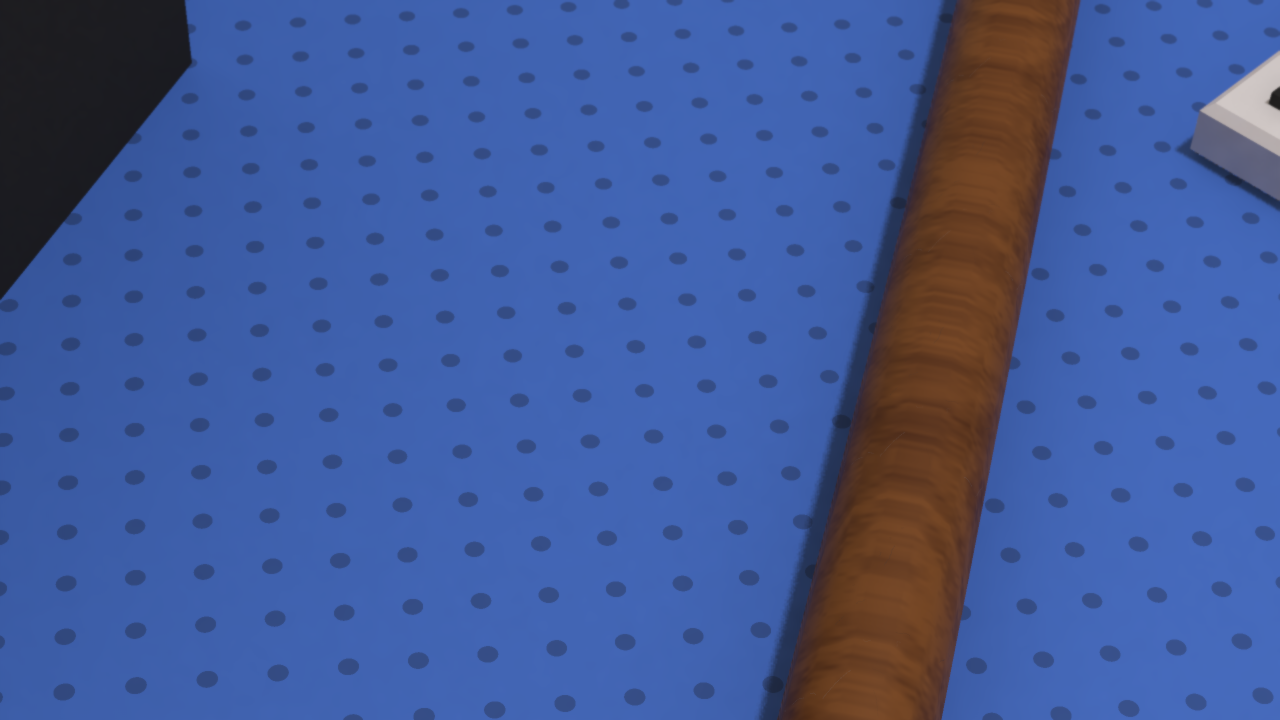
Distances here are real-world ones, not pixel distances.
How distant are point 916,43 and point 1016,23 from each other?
0.039 metres

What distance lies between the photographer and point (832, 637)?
401 millimetres

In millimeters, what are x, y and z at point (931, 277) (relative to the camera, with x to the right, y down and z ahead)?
(52, -15, 458)

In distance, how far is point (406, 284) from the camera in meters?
0.488

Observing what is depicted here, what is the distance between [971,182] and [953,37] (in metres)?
0.052

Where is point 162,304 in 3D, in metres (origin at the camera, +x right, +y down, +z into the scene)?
(-0.089, -0.010, 0.482)

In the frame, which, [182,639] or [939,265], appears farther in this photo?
[939,265]

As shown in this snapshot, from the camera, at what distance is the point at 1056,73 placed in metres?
0.509

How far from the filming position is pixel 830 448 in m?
0.462

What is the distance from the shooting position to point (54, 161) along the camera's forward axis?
1.596ft

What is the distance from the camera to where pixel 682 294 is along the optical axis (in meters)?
0.489

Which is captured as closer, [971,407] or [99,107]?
[971,407]

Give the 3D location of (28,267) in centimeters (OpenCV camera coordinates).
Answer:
(-11.6, -1.8, 48.8)

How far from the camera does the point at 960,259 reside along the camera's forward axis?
0.461 meters

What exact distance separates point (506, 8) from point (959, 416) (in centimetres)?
16.4

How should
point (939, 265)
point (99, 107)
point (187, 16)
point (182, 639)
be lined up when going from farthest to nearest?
point (187, 16) → point (99, 107) → point (939, 265) → point (182, 639)

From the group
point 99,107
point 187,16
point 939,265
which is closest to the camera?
point 939,265

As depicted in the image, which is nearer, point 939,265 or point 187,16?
point 939,265

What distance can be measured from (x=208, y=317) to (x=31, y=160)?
0.143ft

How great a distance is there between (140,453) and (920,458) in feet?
0.452

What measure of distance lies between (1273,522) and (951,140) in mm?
94

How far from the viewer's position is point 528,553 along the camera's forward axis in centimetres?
44.2

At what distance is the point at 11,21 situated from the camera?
45.6cm
